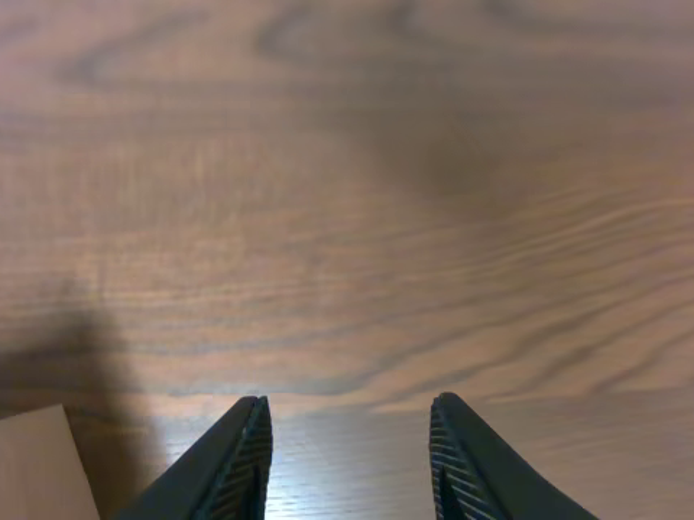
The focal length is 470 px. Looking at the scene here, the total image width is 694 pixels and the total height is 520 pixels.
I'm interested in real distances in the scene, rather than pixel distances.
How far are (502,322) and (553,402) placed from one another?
59 millimetres

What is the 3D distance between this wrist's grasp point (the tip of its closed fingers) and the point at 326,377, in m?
0.210

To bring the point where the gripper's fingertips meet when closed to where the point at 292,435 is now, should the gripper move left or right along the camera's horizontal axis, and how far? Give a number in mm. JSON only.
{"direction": "left", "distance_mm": 34}

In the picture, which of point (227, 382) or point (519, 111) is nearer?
point (227, 382)

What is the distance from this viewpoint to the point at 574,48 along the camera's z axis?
33.7 cm

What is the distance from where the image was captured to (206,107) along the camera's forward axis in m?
0.326

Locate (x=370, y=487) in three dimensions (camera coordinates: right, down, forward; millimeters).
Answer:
(15, 142, 291)

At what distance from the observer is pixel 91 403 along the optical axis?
11.67 inches

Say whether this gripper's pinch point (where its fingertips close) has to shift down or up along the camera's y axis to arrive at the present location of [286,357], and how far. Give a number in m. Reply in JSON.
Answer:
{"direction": "down", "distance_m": 0.028}

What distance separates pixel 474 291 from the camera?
31.0cm

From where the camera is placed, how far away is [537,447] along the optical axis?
29.6 cm

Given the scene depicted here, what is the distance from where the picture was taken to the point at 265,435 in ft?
0.299

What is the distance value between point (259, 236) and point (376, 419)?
0.463ft

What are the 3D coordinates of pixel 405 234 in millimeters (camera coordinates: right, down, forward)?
(39, -17, 315)

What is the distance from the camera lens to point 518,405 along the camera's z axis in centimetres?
30.0

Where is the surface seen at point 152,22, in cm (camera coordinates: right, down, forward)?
(-14.0, -17.1, 33.4)

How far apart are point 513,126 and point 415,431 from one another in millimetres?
217

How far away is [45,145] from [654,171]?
0.422 meters

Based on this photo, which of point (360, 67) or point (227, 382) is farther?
point (360, 67)

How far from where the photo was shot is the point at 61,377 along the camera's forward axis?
11.75 inches

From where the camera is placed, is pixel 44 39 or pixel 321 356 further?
pixel 44 39

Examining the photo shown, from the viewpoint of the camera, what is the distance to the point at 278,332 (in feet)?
0.999

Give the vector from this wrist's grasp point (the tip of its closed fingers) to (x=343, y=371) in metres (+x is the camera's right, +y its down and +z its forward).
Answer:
(-0.002, 0.037, 0.207)

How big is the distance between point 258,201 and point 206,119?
0.070m

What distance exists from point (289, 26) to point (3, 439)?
1.006 feet
